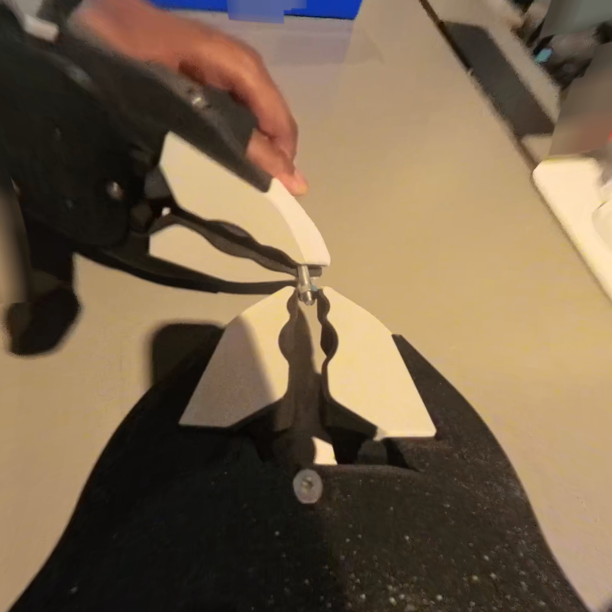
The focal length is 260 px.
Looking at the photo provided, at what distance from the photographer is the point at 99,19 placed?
3.72 inches

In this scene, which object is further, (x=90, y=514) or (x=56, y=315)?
(x=56, y=315)

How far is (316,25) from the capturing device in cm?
32.6

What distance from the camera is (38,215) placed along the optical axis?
0.378 feet

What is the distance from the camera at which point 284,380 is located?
0.244ft

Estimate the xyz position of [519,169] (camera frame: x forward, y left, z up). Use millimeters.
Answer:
(315, -262, 168)

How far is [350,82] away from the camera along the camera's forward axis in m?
0.300

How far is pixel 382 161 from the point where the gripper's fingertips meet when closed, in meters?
0.202

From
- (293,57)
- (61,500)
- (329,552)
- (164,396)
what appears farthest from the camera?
(293,57)

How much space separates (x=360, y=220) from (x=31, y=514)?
279 millimetres

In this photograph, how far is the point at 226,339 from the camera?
0.290ft

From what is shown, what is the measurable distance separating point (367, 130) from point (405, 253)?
6.00 inches

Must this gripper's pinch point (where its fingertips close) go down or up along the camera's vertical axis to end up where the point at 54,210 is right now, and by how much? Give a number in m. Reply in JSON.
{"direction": "up", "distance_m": 0.031}

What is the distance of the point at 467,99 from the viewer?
1.130ft

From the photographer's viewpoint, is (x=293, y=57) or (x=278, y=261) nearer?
(x=278, y=261)

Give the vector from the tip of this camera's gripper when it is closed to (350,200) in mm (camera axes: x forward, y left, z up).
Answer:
(96, -42, 88)

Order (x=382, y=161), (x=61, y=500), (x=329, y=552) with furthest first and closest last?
1. (x=382, y=161)
2. (x=61, y=500)
3. (x=329, y=552)

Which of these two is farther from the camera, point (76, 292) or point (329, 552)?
point (76, 292)

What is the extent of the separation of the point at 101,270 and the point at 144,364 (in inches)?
2.81

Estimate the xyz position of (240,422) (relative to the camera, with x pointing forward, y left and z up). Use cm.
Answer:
(6.3, 1.6, -2.9)

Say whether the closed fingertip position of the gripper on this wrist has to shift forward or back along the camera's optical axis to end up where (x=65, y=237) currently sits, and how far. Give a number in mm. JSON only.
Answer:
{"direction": "forward", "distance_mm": 30}

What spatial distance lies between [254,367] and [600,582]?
0.277 m

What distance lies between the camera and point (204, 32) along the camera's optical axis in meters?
0.106

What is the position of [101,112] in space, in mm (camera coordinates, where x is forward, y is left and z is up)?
(86, 68, 65)

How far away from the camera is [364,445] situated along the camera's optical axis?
59mm

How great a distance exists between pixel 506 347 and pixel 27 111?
12.24 inches

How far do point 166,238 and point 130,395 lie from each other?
0.314 feet
